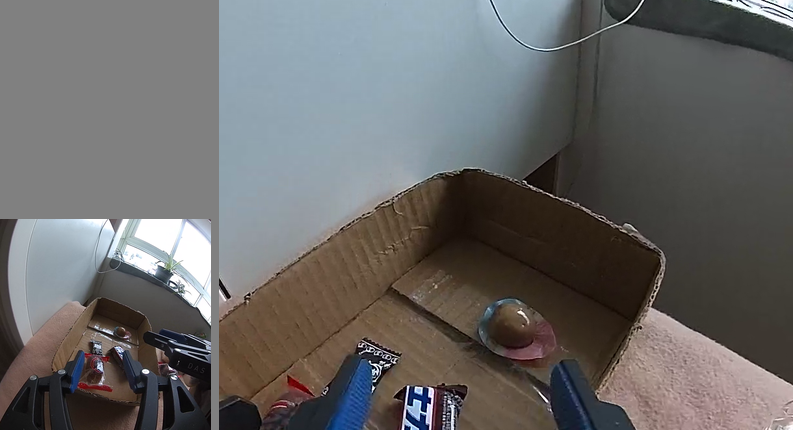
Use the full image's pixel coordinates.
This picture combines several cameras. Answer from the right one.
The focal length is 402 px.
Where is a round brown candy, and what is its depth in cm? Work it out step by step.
Position in the image: (515, 330)
Edge pixels: (482, 314), (554, 349)
Size in the image = sqrt((554 - 482)^2 + (349 - 314)^2) = 80 px
Real size: about 4.9 cm
Distance from the camera = focal length * real size / size in the image = 402 * 4.9 / 80 = 24.6 cm
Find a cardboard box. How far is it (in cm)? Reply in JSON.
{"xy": [352, 270], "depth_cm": 25.6}
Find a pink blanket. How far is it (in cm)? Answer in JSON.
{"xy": [748, 387], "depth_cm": 20.6}
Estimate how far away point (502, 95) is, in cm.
48.7
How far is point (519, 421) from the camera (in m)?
0.21
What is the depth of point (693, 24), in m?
0.43
